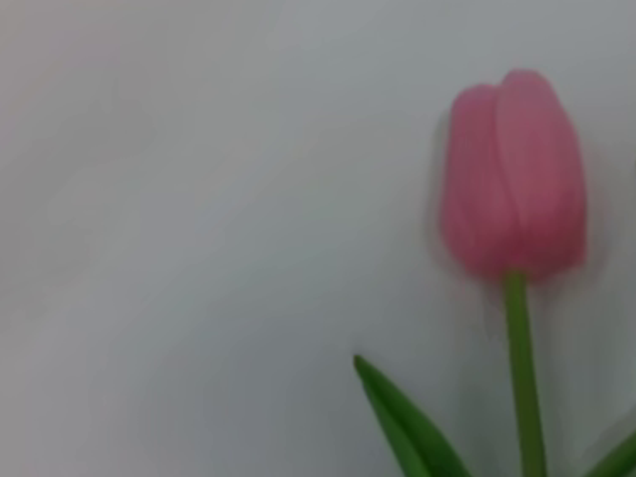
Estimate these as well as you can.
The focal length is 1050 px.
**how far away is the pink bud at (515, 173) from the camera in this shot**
about 8.9 in

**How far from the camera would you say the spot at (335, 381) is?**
about 9.6 in

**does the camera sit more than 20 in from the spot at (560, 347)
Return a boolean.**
false

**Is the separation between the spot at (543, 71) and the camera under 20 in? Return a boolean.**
true

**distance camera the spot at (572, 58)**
about 10.6 in

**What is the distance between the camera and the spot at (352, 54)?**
about 10.9 in

